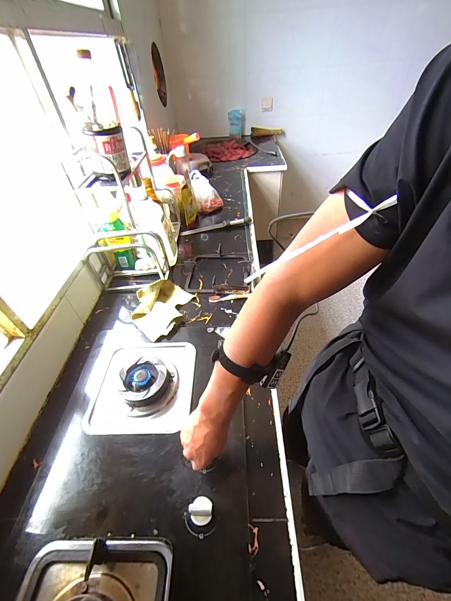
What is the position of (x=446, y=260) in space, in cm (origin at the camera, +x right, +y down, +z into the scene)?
(15.5, -2.8, 18.8)

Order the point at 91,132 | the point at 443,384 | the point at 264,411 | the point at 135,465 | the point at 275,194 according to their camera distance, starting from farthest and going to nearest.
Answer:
the point at 275,194, the point at 91,132, the point at 264,411, the point at 135,465, the point at 443,384

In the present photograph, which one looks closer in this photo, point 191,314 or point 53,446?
point 53,446

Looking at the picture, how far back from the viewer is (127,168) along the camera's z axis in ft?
2.662

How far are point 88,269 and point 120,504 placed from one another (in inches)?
24.72

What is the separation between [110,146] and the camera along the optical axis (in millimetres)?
747

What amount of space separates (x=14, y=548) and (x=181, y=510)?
0.279 metres

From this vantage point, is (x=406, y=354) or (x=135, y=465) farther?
(x=135, y=465)

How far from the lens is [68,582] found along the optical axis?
40.7 cm

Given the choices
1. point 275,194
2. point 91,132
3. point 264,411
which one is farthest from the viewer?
point 275,194

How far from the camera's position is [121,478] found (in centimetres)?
50.5

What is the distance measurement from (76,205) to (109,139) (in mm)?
215

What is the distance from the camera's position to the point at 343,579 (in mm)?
908

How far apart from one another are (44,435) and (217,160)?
178.2cm

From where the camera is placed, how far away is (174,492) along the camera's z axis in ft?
1.576

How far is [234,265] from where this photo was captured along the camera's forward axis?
958mm

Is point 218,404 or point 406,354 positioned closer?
point 406,354

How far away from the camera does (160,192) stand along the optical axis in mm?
1110

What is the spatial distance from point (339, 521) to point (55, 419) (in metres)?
0.609

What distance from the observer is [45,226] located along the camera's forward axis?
807mm

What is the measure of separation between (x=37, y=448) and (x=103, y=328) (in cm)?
32.0

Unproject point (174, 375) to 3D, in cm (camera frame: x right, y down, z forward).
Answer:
(-12.3, 18.3, 65.0)

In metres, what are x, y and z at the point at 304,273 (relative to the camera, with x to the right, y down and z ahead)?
(0.089, -0.030, 0.300)
